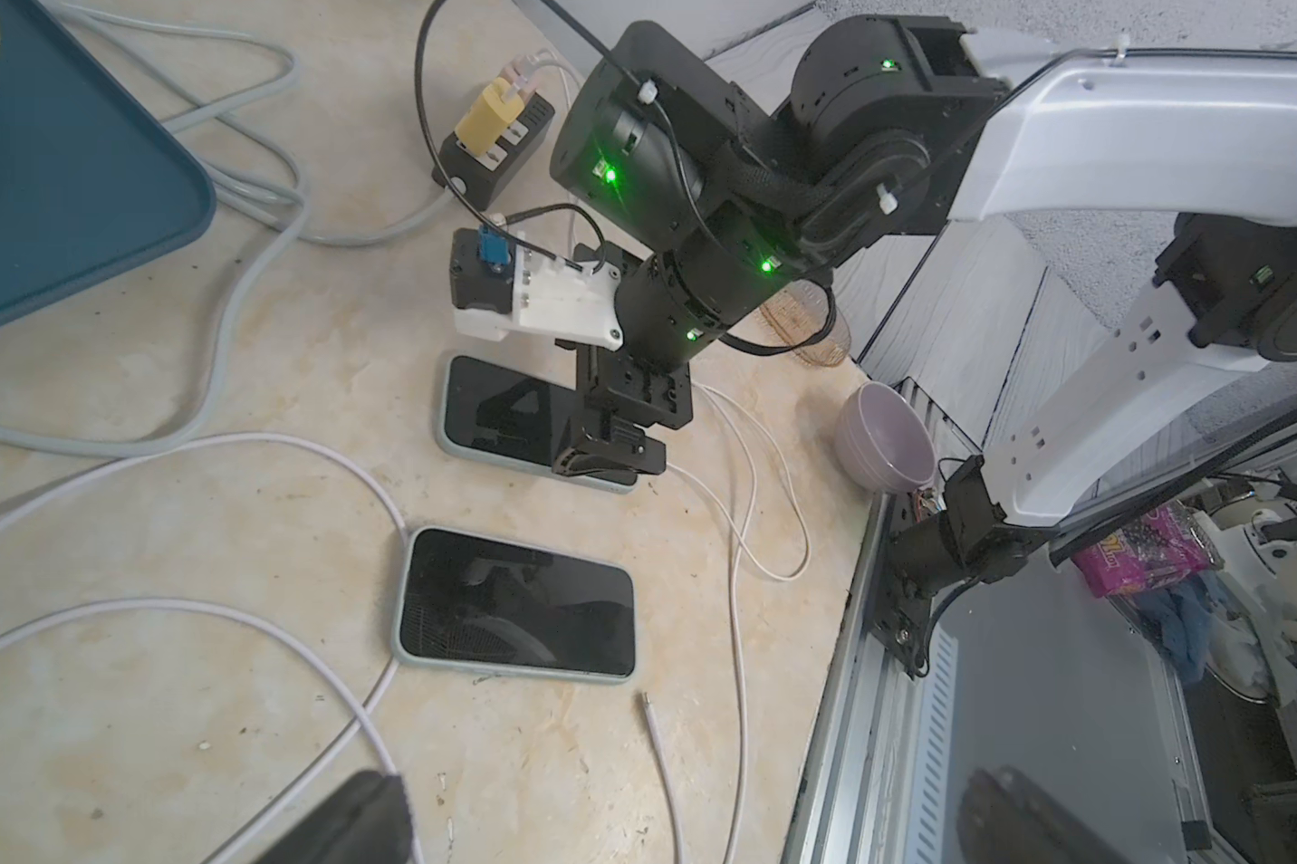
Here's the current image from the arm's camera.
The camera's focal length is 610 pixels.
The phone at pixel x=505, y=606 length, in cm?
14.5 cm
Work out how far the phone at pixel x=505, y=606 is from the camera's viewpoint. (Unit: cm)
35.4 cm
